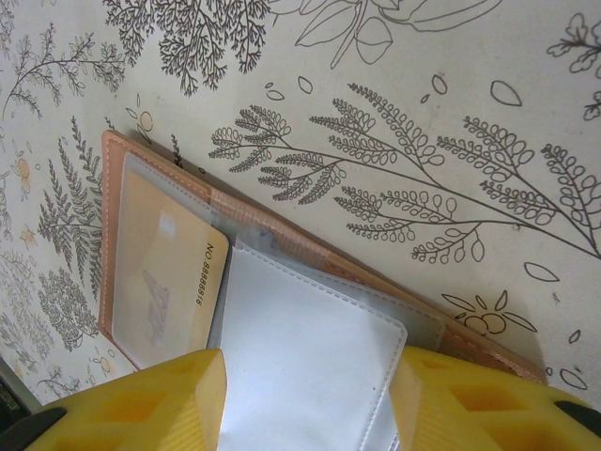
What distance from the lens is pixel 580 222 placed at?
70 millimetres

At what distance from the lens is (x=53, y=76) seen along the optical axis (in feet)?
0.554

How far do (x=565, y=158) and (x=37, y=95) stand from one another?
0.223 meters

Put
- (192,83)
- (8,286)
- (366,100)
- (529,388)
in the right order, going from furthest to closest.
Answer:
(8,286), (192,83), (366,100), (529,388)

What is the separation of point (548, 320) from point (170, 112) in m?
0.126

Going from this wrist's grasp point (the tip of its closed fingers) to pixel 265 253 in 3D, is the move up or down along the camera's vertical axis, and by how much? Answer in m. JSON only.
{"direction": "up", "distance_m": 0.027}

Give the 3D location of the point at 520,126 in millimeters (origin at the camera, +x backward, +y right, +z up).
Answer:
(-72, 43, 20)

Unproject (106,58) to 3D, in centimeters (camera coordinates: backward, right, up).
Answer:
(-14.3, -7.8, 6.6)

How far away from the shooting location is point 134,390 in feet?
0.233

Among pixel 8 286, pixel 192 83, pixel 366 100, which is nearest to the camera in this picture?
pixel 366 100

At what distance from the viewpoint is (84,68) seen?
153 mm

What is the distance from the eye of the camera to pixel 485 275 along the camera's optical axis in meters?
0.081

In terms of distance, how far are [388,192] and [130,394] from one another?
0.071m

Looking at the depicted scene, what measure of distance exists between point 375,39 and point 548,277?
6.4 cm

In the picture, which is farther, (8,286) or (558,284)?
(8,286)

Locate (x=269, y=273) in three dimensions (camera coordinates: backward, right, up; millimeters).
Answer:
(-108, -10, -14)

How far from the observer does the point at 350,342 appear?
9.6 centimetres

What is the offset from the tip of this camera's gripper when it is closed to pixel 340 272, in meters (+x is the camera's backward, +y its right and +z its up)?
(-0.007, 0.009, 0.023)

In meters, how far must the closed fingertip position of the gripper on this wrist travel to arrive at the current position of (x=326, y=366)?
0.011

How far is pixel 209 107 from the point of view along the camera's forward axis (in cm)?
11.8

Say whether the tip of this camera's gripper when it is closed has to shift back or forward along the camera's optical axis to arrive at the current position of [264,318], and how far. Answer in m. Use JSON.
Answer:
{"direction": "forward", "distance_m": 0.018}

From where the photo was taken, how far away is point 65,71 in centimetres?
16.2

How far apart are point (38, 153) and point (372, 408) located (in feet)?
0.684

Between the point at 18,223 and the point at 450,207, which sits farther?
the point at 18,223

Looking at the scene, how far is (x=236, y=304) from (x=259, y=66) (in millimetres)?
72

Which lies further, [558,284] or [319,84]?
[319,84]

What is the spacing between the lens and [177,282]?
0.446 feet
